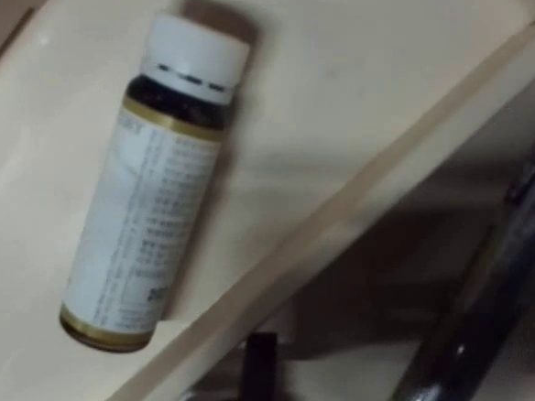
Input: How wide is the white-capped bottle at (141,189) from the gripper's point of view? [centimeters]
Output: About 2.5cm, judging by the image.
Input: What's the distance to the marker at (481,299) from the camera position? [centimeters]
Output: I'd say 16.5cm.
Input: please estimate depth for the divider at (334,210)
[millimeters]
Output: 165mm from the camera.
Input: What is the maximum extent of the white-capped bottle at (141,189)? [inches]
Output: 3.1in.
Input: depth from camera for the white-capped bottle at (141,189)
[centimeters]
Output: The white-capped bottle at (141,189) sits about 14.9cm away.
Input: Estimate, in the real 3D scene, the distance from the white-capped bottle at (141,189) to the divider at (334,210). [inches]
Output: 1.8in
